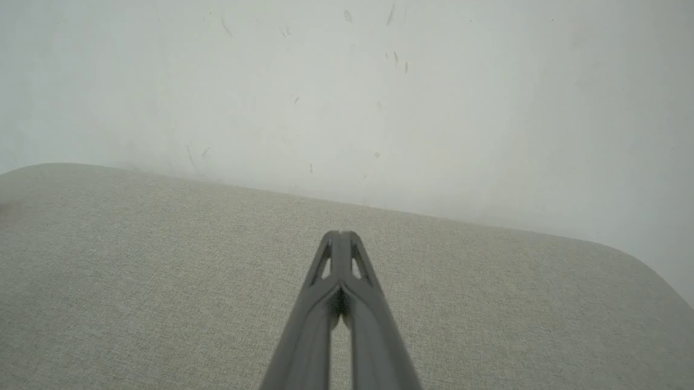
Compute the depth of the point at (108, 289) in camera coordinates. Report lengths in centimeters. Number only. 27.1
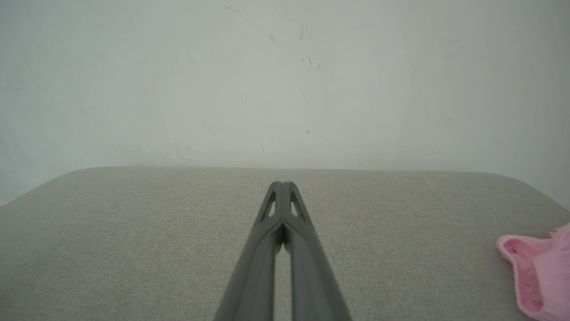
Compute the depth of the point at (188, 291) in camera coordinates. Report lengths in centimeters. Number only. 22.4
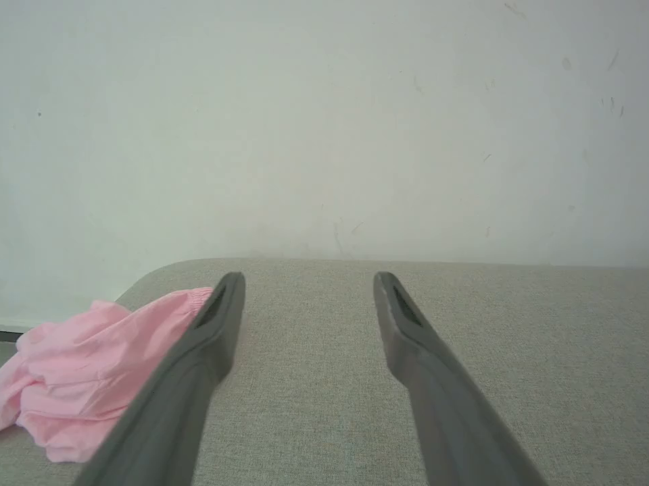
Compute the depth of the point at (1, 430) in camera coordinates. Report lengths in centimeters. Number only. 27.0
